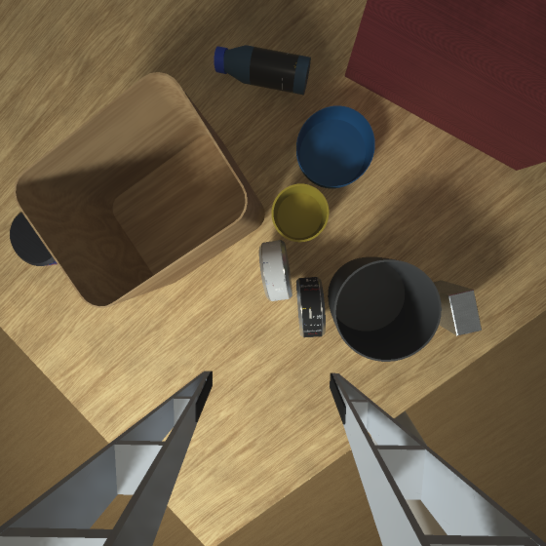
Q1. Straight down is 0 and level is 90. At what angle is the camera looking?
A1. approximately 8°

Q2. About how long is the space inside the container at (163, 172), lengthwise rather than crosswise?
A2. approximately 20.9 centimeters

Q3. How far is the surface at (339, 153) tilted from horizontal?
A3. approximately 0°

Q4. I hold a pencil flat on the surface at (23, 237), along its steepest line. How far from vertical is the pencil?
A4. approximately 90°

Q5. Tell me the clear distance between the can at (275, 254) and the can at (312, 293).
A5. approximately 0.7 centimeters

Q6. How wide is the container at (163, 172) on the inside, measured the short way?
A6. approximately 16.1 centimeters

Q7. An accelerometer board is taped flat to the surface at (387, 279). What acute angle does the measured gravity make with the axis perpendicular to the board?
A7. approximately 0°

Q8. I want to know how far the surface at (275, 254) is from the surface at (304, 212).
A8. approximately 10.0 centimeters

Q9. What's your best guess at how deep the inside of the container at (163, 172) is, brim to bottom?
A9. approximately 16.0 centimeters

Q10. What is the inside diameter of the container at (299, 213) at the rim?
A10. approximately 7.2 centimeters

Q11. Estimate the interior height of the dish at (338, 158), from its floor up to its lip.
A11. approximately 3.1 centimeters

